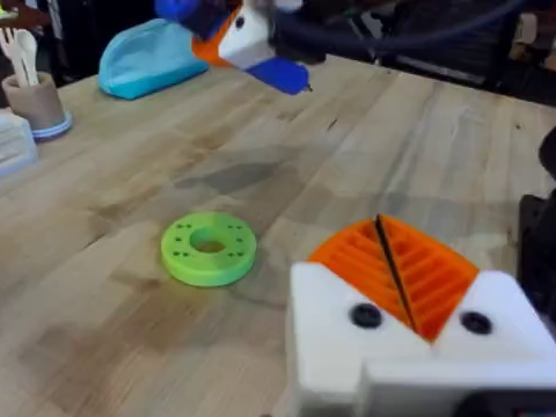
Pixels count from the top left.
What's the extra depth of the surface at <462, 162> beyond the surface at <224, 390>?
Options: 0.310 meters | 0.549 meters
0.310 meters
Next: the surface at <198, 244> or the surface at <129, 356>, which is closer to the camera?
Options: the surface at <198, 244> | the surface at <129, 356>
the surface at <129, 356>
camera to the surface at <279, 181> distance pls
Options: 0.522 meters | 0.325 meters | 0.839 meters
0.522 meters
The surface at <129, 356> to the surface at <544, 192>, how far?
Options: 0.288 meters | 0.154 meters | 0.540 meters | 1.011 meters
0.540 meters
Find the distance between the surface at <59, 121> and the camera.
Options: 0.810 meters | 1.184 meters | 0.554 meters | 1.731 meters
0.554 meters
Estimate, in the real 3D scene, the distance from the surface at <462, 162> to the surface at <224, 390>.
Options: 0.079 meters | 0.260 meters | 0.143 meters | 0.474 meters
0.474 meters
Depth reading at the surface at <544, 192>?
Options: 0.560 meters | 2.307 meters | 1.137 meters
0.560 meters
